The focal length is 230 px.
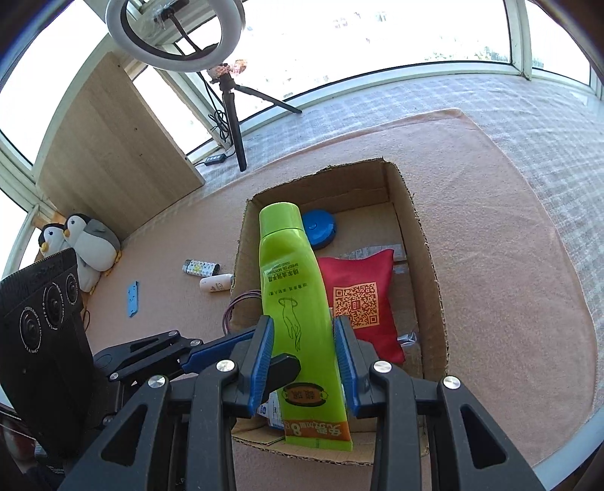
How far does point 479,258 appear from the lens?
0.629 feet

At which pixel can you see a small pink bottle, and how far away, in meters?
(216, 283), 0.294 meters

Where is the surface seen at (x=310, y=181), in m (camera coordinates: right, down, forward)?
(0.008, -0.089, 0.247)

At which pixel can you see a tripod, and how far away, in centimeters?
(234, 125), 37.4 centimeters

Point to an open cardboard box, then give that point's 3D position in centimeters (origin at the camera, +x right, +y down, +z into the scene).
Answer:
[419, 234], at (9.3, -2.2, 16.9)

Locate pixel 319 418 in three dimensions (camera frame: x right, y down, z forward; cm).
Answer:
(0.9, 8.7, 11.0)

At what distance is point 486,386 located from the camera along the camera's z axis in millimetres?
139

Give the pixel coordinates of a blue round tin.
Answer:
[319,227]

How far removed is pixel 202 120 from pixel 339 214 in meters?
0.41

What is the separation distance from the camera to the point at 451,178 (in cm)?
24.1

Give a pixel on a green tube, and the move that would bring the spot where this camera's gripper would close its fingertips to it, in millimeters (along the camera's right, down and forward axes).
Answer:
[291, 272], offset (-8, -31, 2)

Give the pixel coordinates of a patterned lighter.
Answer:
(200, 267)

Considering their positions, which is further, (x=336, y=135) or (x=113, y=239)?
(x=113, y=239)

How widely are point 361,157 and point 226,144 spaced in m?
0.35

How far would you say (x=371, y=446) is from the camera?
134 mm

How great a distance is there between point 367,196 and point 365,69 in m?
0.42

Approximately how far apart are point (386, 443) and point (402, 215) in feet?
0.70

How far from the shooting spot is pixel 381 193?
0.822 ft

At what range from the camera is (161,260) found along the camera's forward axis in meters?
0.41

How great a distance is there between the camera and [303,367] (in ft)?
0.39

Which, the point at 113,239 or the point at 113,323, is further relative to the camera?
the point at 113,239

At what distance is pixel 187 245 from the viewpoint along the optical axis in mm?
391

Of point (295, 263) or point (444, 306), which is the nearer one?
point (295, 263)
